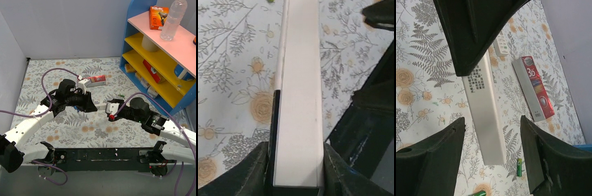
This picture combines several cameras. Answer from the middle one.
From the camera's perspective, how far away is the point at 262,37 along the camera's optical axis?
1.176 feet

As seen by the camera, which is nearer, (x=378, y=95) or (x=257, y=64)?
(x=378, y=95)

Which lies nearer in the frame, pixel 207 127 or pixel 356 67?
pixel 207 127

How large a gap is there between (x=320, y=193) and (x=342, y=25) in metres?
0.38

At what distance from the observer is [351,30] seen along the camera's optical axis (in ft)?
1.49

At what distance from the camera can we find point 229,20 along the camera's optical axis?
1.098 feet

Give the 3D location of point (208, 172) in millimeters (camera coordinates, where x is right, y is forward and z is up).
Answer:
(-101, 308, -86)

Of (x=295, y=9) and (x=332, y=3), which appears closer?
(x=295, y=9)

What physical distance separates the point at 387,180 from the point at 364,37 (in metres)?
0.26

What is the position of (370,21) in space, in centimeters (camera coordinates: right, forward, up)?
(3.6, 13.3, 3.7)

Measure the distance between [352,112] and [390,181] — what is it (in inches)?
6.29

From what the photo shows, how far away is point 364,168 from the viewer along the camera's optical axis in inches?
17.84

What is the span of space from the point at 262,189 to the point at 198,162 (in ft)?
0.76

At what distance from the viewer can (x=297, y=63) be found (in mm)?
151

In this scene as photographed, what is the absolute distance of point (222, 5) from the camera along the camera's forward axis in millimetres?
330

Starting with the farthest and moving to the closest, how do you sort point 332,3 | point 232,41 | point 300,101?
point 332,3
point 232,41
point 300,101

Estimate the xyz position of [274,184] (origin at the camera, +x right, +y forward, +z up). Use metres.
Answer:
(-0.009, 0.110, -0.035)

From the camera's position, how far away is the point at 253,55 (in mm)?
350

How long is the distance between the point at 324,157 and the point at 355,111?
1.126 ft

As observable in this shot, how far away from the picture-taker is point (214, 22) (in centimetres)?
32.4

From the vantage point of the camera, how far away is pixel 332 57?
42.6 centimetres

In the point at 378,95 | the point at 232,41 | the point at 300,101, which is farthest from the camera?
the point at 232,41

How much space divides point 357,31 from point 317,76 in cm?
34.5
